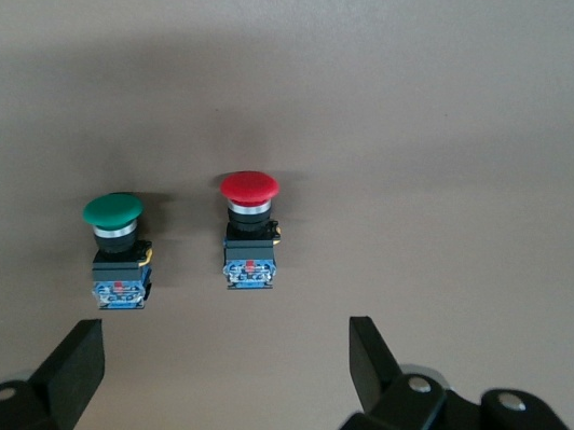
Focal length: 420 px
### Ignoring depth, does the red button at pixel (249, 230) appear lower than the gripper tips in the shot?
no

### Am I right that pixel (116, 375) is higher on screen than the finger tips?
no

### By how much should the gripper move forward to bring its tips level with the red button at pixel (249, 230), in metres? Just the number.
0.12

